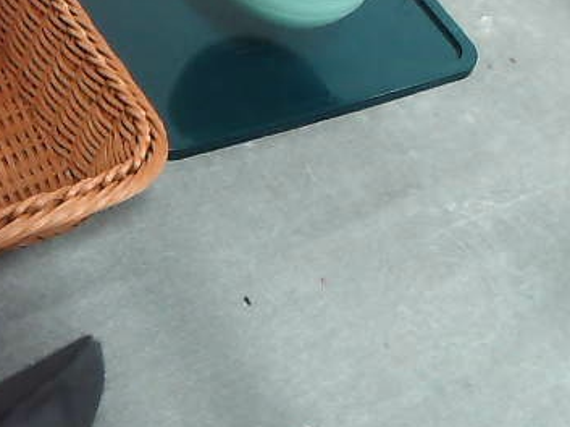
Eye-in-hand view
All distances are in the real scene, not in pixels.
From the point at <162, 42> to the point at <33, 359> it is 21.7 centimetres.
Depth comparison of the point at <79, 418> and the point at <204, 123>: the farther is the point at <204, 123>.
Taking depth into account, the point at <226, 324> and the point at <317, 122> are 15.3 centimetres apart.
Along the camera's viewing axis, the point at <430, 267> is 41.9 centimetres out.
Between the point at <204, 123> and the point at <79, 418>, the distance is 33.4 centimetres.
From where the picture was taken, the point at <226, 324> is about 37.6 centimetres away.
